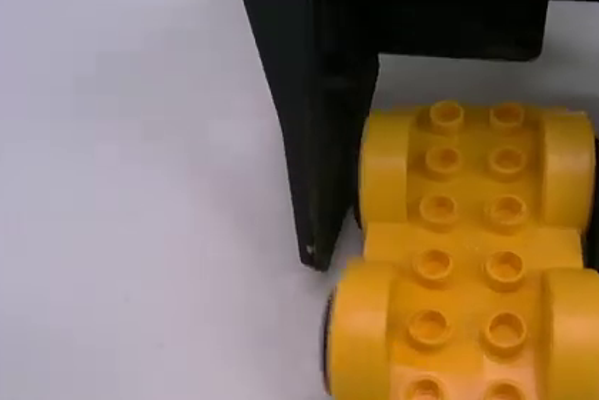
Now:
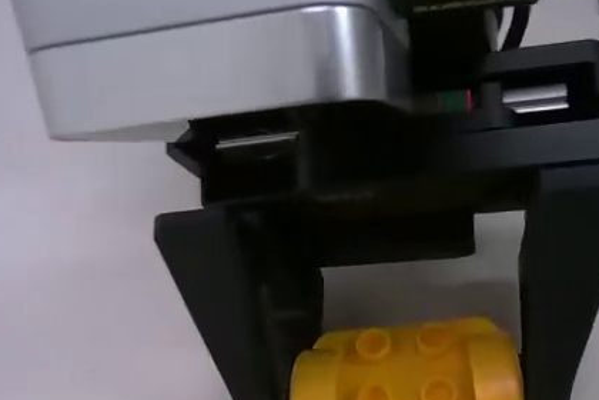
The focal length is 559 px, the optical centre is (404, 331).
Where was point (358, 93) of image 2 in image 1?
out of view
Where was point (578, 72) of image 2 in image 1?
moved
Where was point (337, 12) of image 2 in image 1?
out of view
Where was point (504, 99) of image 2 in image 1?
out of view
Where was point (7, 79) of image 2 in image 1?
out of view
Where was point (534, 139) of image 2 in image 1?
out of view
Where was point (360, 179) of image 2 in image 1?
out of view
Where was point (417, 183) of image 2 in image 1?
out of view
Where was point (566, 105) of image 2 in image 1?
out of view
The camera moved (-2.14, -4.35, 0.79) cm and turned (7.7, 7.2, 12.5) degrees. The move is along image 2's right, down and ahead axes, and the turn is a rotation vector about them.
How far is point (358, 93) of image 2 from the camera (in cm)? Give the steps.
In image 1: out of view, so can't triangulate
Depth by eye ≈ 5.9 cm
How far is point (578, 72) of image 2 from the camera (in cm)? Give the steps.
In image 1: it moved, so can't triangulate
Depth by eye ≈ 11.3 cm
